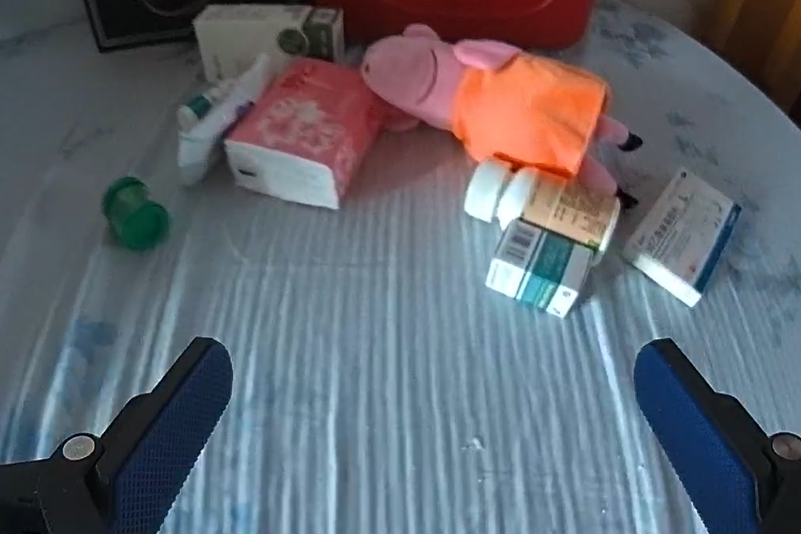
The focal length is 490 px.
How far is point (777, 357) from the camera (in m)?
0.293
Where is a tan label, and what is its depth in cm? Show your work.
Location: (560, 206)
Edge pixels: (531, 193), (608, 225)
Apparent size = √((608 - 531)² + (225 - 193)²) = 83 px
Physical size ≈ 5.6 cm
Distance from the camera = focal length · physical size / apparent size = 490 · 5.6 / 83 = 33.1 cm
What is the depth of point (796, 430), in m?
0.252
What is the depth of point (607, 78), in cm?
50.9
